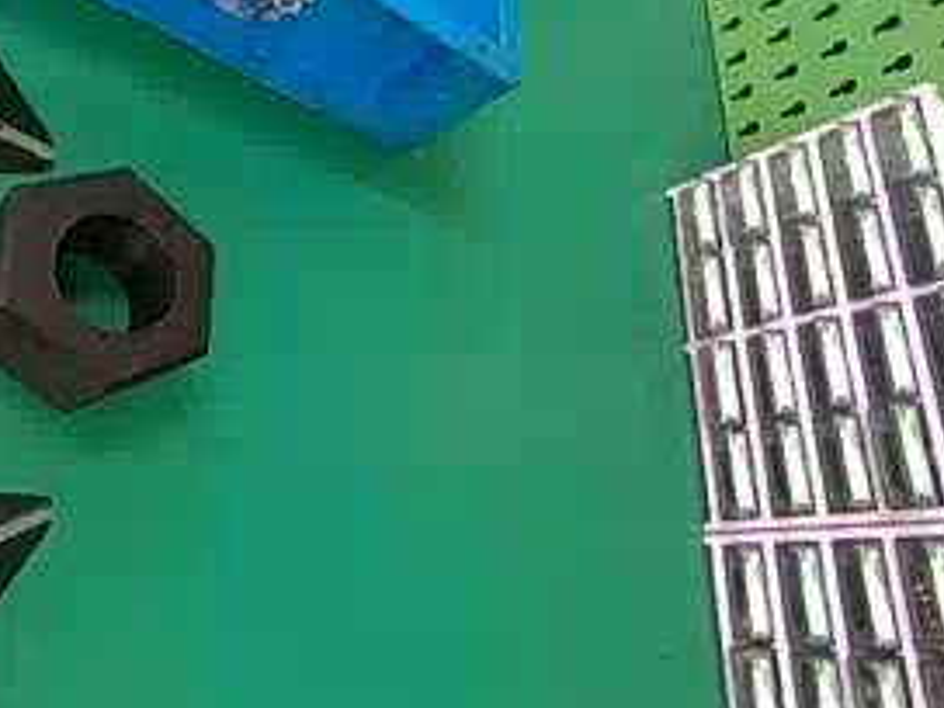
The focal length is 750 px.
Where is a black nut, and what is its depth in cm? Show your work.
Location: (98, 216)
Opposite edges: (71, 182), (107, 394)
Apparent size = √((107 − 71)² + (394 − 182)²) = 215 px
Real size ≈ 8.5 cm
Distance from the camera = focal length × real size / apparent size = 750 × 8.5 / 215 = 29.7 cm
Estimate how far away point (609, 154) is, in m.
0.68
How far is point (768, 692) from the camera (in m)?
0.56
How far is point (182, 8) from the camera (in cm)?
38.5
